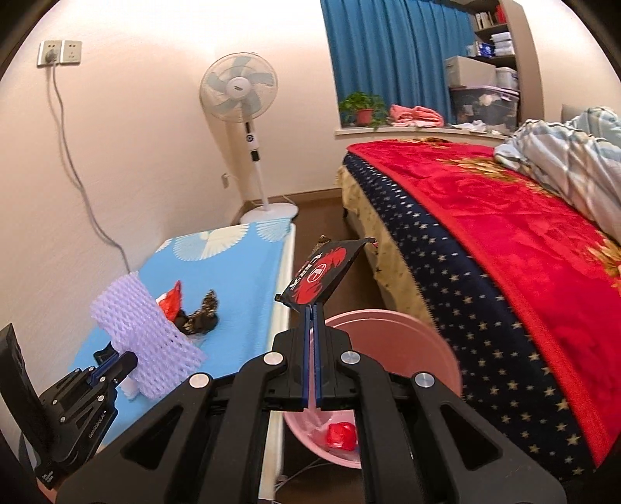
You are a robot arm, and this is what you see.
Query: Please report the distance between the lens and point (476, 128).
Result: Point (476, 128) sits about 144.7 centimetres away.
